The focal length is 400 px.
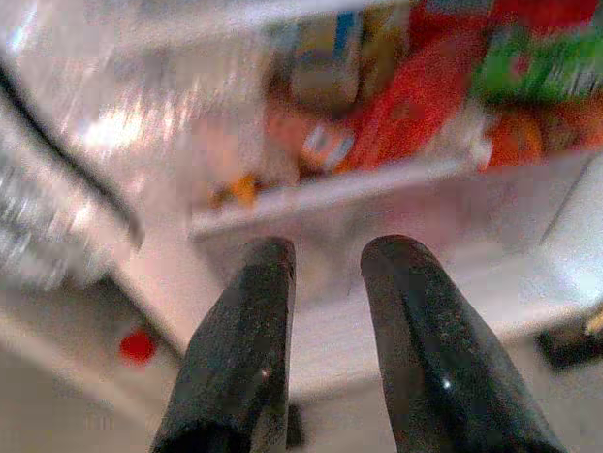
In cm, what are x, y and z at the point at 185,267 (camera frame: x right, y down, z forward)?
(-12.5, 4.4, 42.3)

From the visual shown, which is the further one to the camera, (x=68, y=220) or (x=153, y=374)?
(x=153, y=374)

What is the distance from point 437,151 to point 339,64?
0.141 meters

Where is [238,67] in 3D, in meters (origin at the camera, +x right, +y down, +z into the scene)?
(-0.033, -0.084, 0.206)

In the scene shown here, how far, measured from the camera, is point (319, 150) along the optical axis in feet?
1.412

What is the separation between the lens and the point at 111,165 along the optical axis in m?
0.230

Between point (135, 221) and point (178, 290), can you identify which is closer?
point (135, 221)

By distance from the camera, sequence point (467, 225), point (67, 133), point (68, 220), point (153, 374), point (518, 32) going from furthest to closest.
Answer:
1. point (467, 225)
2. point (153, 374)
3. point (518, 32)
4. point (68, 220)
5. point (67, 133)

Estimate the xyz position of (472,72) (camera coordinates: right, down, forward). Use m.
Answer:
(0.174, -0.157, 0.395)

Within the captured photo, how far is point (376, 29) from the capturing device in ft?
1.399

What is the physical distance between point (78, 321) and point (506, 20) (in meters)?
0.563

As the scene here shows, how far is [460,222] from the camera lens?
1.808ft

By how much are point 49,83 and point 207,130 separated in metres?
0.083

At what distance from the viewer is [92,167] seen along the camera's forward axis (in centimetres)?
22.5

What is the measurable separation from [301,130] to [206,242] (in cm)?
16.5

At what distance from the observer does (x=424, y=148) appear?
0.423 metres

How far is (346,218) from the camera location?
0.480 meters

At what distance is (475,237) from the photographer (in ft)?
1.931

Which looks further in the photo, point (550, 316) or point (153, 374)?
point (550, 316)

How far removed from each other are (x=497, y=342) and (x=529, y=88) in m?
0.437

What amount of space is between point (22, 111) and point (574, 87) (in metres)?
0.478

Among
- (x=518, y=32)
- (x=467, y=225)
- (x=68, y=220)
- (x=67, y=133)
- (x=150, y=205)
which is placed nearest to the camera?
(x=67, y=133)

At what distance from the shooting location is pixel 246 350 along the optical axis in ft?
0.194
